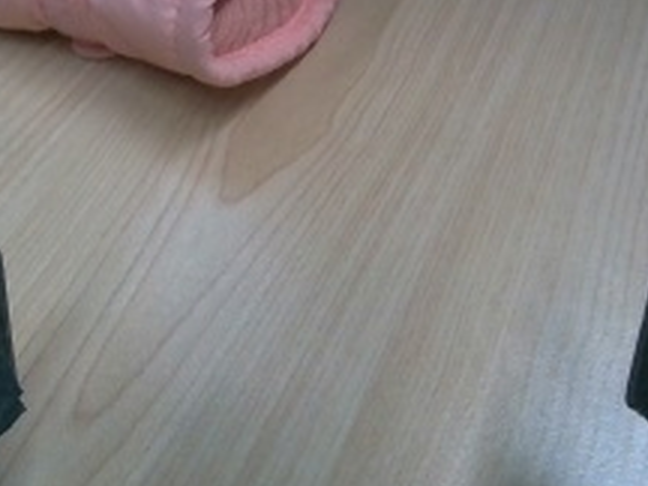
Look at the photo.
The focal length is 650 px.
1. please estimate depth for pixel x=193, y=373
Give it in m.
0.125
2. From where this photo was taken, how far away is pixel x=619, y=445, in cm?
11.8
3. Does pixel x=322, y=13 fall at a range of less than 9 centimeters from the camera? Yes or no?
No.
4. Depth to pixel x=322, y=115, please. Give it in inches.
6.7
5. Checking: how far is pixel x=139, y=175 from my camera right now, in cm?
15.7
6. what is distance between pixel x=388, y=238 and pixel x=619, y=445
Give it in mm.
59
